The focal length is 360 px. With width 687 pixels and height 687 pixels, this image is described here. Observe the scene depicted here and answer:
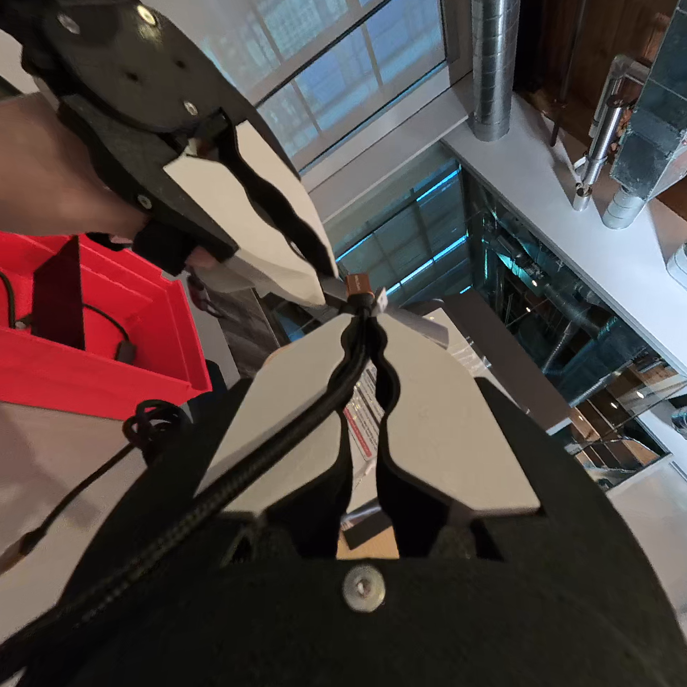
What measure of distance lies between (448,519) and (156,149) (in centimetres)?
16.4

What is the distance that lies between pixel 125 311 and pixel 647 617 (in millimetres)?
645

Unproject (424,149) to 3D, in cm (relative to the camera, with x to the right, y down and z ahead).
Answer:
(83.2, -194.7, 350.4)

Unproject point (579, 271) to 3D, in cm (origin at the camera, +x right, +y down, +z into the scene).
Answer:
(182.8, -56.2, 261.2)

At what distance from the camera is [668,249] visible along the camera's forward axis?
2369mm

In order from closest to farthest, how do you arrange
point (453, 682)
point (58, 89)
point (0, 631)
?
point (453, 682), point (58, 89), point (0, 631)

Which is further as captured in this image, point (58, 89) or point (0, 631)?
point (0, 631)

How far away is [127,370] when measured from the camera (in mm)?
383

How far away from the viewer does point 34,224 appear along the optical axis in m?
0.171

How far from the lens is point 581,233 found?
2.640m

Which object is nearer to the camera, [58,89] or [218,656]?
[218,656]

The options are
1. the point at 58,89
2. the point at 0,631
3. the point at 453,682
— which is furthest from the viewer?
the point at 0,631

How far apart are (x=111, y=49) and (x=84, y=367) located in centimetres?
29.9

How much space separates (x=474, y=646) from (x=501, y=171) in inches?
143.92

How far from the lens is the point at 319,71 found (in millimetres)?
2826

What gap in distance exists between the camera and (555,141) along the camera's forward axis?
111.66 inches

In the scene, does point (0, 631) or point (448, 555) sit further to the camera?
point (0, 631)

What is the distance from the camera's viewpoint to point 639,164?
1964 millimetres

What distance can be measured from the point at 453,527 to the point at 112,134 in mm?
166

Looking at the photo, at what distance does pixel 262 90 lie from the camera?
277.0cm

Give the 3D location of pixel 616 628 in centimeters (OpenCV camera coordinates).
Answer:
(3.7, 3.8, 4.6)

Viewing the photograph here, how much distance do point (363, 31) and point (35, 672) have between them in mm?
3646

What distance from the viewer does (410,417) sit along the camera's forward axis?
0.083 metres
